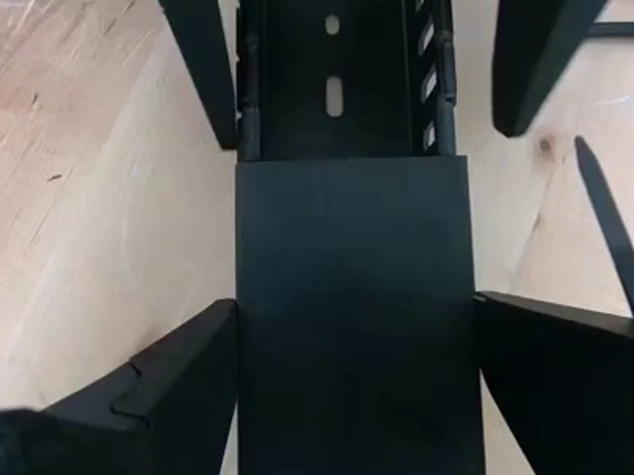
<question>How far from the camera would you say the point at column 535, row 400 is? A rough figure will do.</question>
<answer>0.09 m</answer>
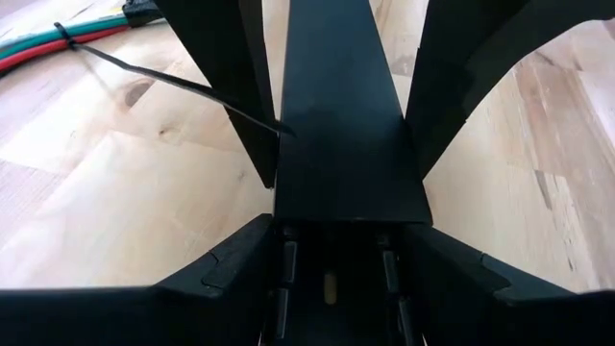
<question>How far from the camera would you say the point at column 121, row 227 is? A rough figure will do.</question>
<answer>0.14 m</answer>
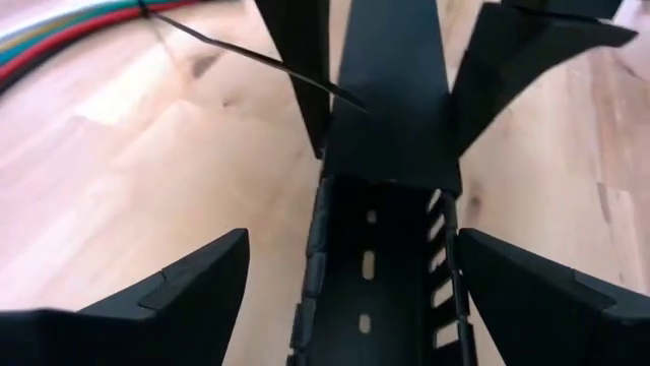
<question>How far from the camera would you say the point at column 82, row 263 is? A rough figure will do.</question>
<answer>0.14 m</answer>
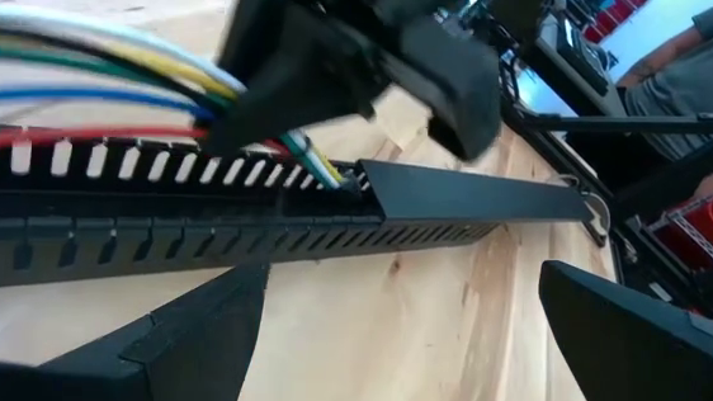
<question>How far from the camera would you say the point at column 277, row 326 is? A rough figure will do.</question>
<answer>0.23 m</answer>
